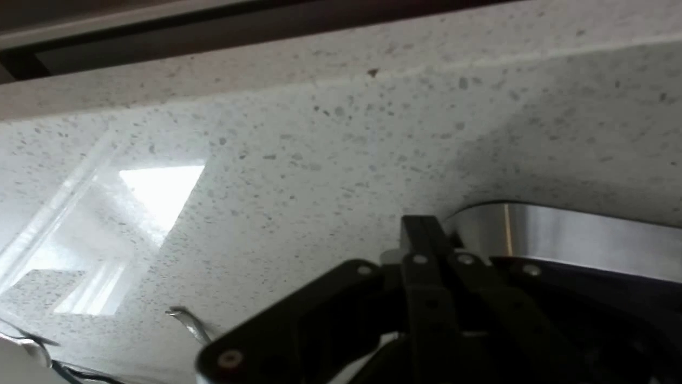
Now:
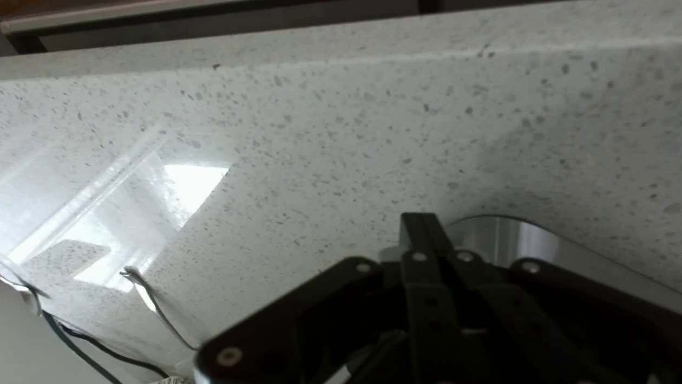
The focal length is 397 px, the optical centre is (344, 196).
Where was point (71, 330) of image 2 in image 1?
[81, 372]
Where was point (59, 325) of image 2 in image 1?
[66, 369]
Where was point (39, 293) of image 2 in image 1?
[46, 343]
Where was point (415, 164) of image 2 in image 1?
[616, 161]
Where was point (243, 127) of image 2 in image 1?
[390, 141]
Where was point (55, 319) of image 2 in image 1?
[61, 365]
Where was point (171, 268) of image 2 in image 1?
[234, 300]
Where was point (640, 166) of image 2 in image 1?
out of view
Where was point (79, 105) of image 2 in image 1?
[153, 136]
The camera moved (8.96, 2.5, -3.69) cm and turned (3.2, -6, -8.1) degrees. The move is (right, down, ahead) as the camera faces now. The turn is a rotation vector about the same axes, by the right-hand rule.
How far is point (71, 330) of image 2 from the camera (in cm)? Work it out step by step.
Match in image 1: (81, 372)
Lens distortion: small
Corrected for the turn = (81, 372) rotated by (-3.2, 6, 8.1) degrees = (110, 352)
Shift in x = 110 − 71 = 39 px
Pixels from centre = 110 − 344 = -234 px
Depth = (focal length × move right − pixels from centre × move ahead) ÷ shift = (397 × 8.96 − (-234) × (-3.69)) ÷ 39 = (3557.12 − 863.46) ÷ 39 = 2693.66 ÷ 39 = 69.1 cm
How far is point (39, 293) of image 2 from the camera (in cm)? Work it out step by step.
Match in image 1: (46, 343)
Lens distortion: small
Corrected for the turn = (46, 343) rotated by (-3.2, 6, 8.1) degrees = (84, 318)
Shift in x = 84 − 39 = 45 px
Pixels from centre = 84 − 344 = -260 px
Depth = (focal length × move right − pixels from centre × move ahead) ÷ shift = (397 × 8.96 − (-260) × (-3.69)) ÷ 45 = (3557.12 − 959.4) ÷ 45 = 2597.72 ÷ 45 = 57.7 cm
